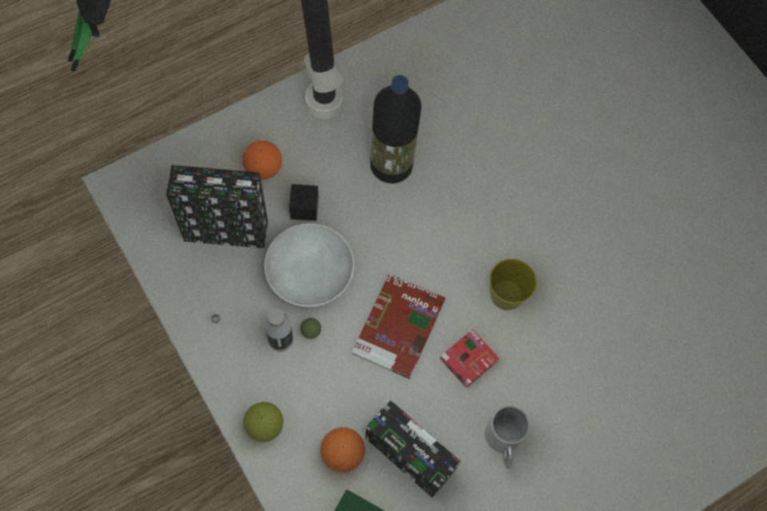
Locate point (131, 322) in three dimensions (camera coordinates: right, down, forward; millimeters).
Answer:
(-651, 172, 2521)

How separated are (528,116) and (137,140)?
3.919 ft

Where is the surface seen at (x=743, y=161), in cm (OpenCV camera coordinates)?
(74.9, -19.5, 203.1)

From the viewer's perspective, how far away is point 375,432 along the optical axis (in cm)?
168.5

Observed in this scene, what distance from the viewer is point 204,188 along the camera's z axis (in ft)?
5.655

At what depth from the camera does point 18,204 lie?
263.2 centimetres

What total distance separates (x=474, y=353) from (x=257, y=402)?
16.20 inches

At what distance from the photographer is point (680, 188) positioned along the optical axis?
2.002 m

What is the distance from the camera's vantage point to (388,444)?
5.505ft

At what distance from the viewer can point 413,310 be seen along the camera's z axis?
1.868 meters

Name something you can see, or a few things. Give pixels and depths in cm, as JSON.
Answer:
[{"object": "ball", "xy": [311, 328], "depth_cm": 181.7}, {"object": "bottle", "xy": [279, 330], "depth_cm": 173.7}]

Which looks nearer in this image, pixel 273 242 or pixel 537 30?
pixel 273 242

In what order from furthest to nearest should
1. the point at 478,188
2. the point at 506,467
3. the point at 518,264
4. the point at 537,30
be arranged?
1. the point at 537,30
2. the point at 478,188
3. the point at 518,264
4. the point at 506,467

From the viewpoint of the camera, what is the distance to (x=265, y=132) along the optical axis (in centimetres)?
201.2

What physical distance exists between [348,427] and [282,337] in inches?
8.19

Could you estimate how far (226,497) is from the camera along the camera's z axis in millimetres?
2365

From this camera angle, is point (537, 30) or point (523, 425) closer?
point (523, 425)

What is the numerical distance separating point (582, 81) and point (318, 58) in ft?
1.971
